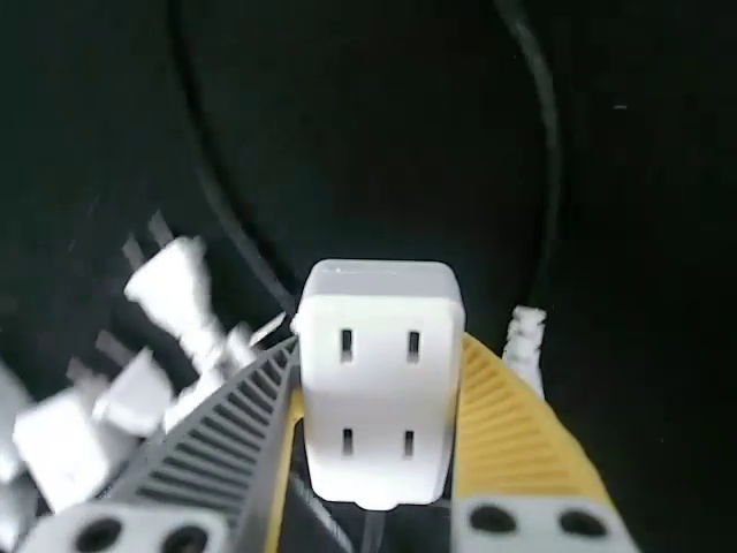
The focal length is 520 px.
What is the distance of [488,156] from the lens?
15.2 cm

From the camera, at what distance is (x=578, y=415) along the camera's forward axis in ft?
0.512

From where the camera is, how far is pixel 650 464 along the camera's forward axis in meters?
0.153

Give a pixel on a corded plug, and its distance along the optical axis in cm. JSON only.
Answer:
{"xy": [523, 340], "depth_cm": 14.7}

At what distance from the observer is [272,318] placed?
0.173m

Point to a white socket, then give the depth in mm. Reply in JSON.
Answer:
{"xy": [380, 392], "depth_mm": 109}

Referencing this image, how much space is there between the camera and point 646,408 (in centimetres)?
15.1

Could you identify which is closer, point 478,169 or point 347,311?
point 347,311

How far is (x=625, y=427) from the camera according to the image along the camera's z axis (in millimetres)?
153

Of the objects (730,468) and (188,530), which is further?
(730,468)

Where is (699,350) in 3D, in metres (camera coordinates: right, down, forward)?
(0.096, 0.022, 0.146)

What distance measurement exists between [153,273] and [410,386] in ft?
0.320

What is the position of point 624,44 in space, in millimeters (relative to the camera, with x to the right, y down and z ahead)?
(72, -60, 140)

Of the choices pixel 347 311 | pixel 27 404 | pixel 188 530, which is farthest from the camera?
pixel 27 404

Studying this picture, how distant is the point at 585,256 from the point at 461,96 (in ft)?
0.190

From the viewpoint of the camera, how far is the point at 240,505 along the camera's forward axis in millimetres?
79

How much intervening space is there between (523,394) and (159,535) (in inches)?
2.71

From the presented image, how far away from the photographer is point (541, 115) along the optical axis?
0.484 ft

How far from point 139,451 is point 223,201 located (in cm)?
9.2

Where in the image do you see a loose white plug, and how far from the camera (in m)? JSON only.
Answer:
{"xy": [168, 283], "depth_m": 0.165}
